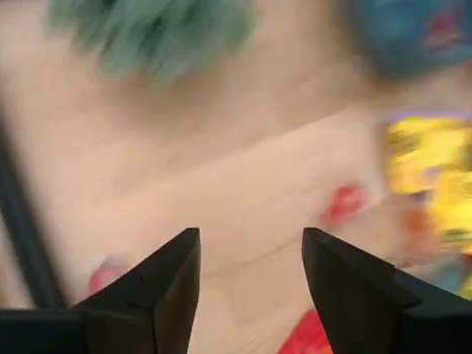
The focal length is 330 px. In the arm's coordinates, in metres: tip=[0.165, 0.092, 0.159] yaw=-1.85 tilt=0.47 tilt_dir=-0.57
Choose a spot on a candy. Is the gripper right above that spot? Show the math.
Candy: at (462, 193)
Where the gripper would land: (204, 229)
Error right in the image ≈ 0.230 m
Error up in the image ≈ 0.029 m
Image right, in the arm's axes = (cos(yaw), sin(yaw)) = (cos(-1.85), sin(-1.85)) = (-0.276, -0.961)
Image up, in the arm's axes = (-sin(yaw), cos(yaw)) = (0.961, -0.276)
Move = error right × image right + error up × image up = 0.230 × (-0.276, -0.961) + 0.029 × (0.961, -0.276) = (-0.036, -0.229) m
Target = tip + move = (0.165, 0.092) + (-0.036, -0.229) = (0.129, -0.137) m
Distance to move = √((-0.036)² + (-0.229)²) = 0.232 m
Lined up (within 0.02 m)? 0.232 ≥ 0.02, so no
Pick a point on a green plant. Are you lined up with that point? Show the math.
Green plant: at (159, 37)
Where the gripper would land: (204, 229)
Error right in the image ≈ -0.039 m
Error up in the image ≈ 0.151 m
Image right, in the arm's axes = (cos(yaw), sin(yaw)) = (cos(-1.85), sin(-1.85)) = (-0.276, -0.961)
Image up, in the arm's axes = (-sin(yaw), cos(yaw)) = (0.961, -0.276)
Move = error right × image right + error up × image up = -0.039 × (-0.276, -0.961) + 0.151 × (0.961, -0.276) = (0.156, -0.004) m
Target = tip + move = (0.165, 0.092) + (0.156, -0.004) = (0.321, 0.088) m
Distance to move = √(0.156² + (-0.004)²) = 0.156 m
Lined up (within 0.02 m)? 0.156 ≥ 0.02, so no
